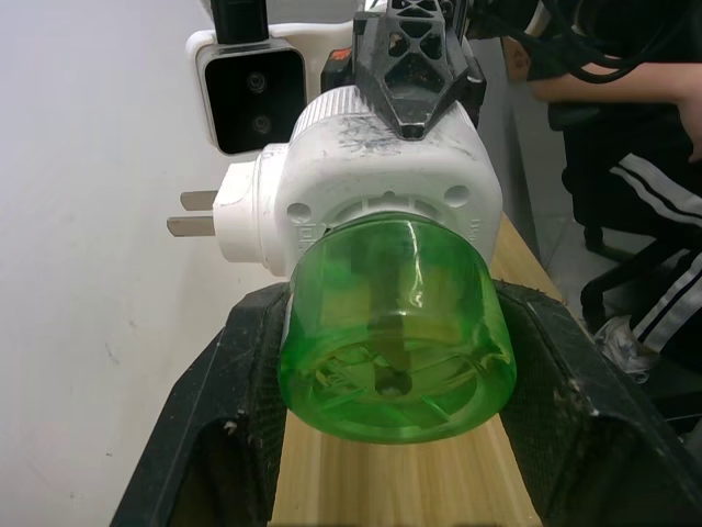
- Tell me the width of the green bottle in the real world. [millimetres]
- about 38mm
